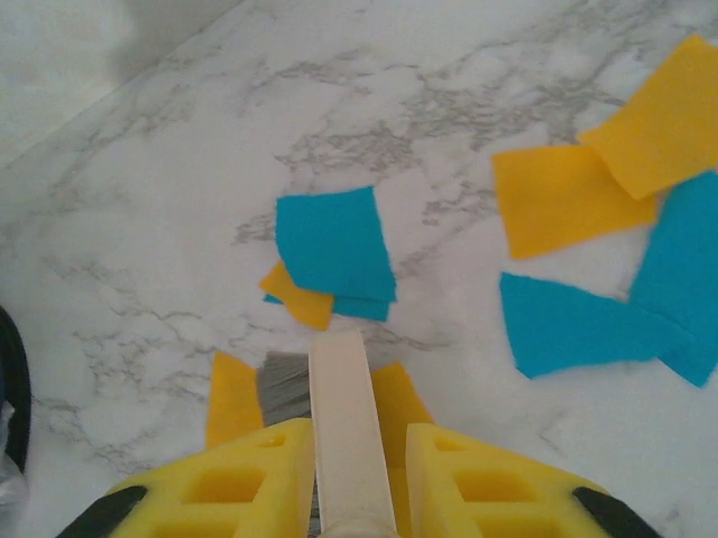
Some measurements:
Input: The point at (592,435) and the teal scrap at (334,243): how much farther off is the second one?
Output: 6.1 centimeters
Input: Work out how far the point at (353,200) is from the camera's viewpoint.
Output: 23.0 centimeters
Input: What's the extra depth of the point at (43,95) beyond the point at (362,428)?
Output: 24.7 centimeters
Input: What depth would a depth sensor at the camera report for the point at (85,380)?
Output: 30.0 centimeters
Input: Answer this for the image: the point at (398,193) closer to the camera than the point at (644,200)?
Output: no
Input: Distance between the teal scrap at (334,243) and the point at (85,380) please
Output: 20.9 centimeters
